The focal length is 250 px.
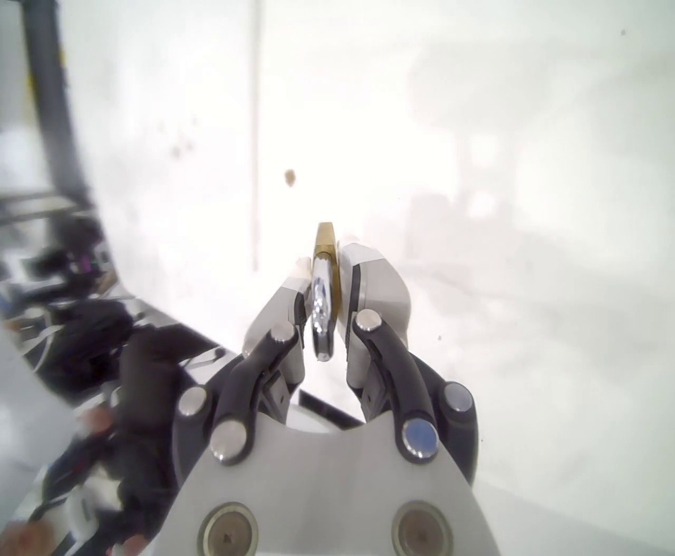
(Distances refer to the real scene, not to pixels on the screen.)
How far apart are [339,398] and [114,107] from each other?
0.440m

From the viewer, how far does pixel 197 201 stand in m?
0.275

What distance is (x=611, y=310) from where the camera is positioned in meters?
0.137

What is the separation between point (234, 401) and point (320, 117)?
185mm

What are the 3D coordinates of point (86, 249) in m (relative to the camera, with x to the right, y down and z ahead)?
(-1.649, -0.113, 1.587)

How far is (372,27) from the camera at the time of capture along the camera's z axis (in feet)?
0.477

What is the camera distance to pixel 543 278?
15.0 cm

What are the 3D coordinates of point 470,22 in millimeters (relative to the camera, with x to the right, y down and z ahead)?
(72, -129, 123)

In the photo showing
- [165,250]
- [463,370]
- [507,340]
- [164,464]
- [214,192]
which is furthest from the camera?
[164,464]

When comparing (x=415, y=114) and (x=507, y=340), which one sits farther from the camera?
(x=507, y=340)

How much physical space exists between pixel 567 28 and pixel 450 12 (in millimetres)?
58

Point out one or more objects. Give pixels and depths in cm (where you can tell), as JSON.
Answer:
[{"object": "brass padlock", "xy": [325, 239]}, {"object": "chrome shackle", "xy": [321, 310], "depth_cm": 9.5}]

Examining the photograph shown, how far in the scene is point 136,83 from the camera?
0.837 ft

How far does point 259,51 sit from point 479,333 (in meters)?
0.267

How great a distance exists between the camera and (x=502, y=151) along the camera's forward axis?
138 mm

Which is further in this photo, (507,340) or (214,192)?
(214,192)

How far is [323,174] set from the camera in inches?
7.71

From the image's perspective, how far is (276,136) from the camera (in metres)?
0.203
